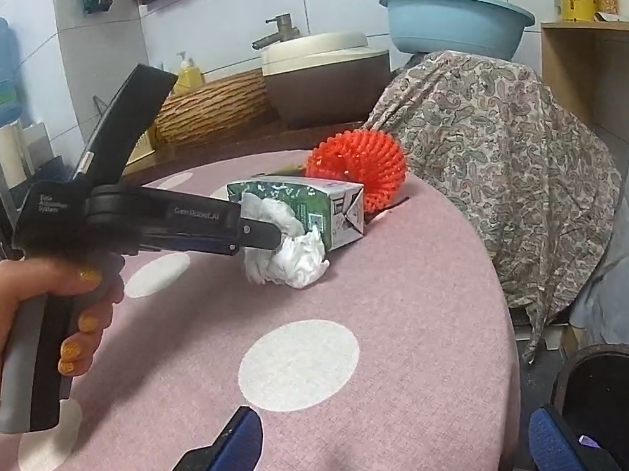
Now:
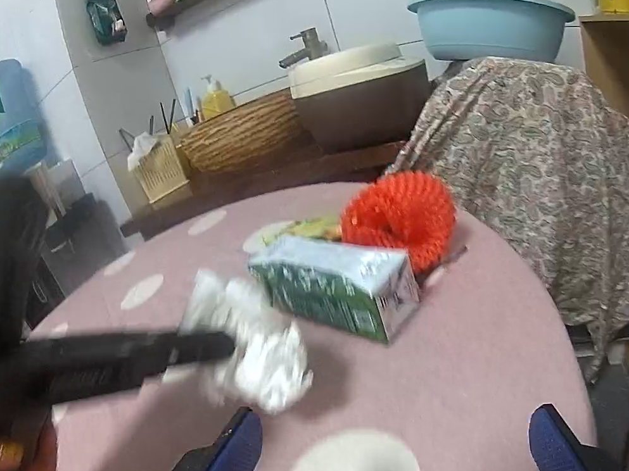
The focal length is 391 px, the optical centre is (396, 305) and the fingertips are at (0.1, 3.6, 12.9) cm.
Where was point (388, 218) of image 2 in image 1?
[347, 165]
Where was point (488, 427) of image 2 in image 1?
[418, 315]
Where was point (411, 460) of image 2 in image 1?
[351, 338]
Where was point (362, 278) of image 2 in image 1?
[323, 187]
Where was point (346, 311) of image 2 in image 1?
[303, 214]
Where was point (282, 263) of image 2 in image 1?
[257, 181]
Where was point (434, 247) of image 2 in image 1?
[382, 196]
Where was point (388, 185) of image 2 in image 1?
[351, 137]
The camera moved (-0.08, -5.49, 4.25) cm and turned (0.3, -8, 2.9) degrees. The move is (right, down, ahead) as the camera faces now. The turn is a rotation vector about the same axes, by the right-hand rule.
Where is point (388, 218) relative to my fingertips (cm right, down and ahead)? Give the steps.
In image 1: (347, 165)
Lens distortion: too large to triangulate
Depth ≈ 27.3 cm
Right of the camera = (x - centre x) * depth / focal length = (388 - 396) * 27.3 / 391 = -0.6 cm
Down from the camera = (y - centre y) * depth / focal length = (218 - 305) * 27.3 / 391 = -6.1 cm
From the fingertips = (right, down, depth) - fingertips = (-0.6, -6.1, 27.3) - (0.1, 3.6, 12.9) = (-0.7, -9.7, 14.4) cm
Between the fingers? no
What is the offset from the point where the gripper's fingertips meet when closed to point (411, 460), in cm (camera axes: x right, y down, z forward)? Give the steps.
In image 1: (351, 338)
Lens distortion: too large to triangulate
Depth ≈ 18.0 cm
Right of the camera ≈ 0.7 cm
Down from the camera ≈ 7.6 cm
From the fingertips = (right, down, depth) - fingertips = (0.7, 7.6, 18.0) - (0.1, 3.6, 12.9) = (0.6, 4.0, 5.1) cm
Between the fingers? no
